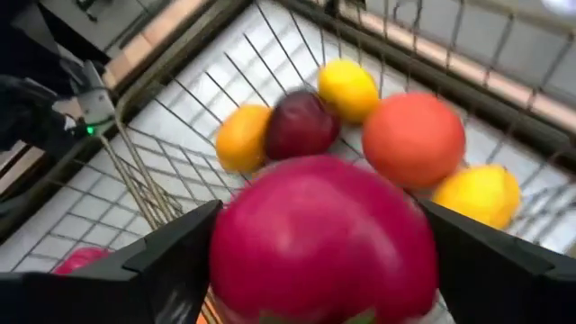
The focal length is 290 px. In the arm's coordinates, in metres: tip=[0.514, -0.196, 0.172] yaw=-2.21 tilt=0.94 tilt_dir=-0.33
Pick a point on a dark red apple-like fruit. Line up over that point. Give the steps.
Dark red apple-like fruit: at (302, 130)
Spot straight below the gripper: (318, 213)
Gap right in the image ≈ -0.040 m
Gap up in the image ≈ 0.115 m
Image right, in the arm's axes = (cos(yaw), sin(yaw)) = (cos(-2.21), sin(-2.21)) = (-0.597, -0.803)
Image up, in the arm's axes = (-sin(yaw), cos(yaw)) = (0.803, -0.597)
Move = gap right × image right + gap up × image up = -0.040 × (-0.597, -0.803) + 0.115 × (0.803, -0.597) = (0.116, -0.037) m
Target = tip + move = (0.514, -0.196) + (0.116, -0.037) = (0.630, -0.233) m
Distance to move = √(0.116² + (-0.037)²) = 0.122 m
Lined up before the move (within 0.02 m)? 0.122 ≥ 0.02, so no
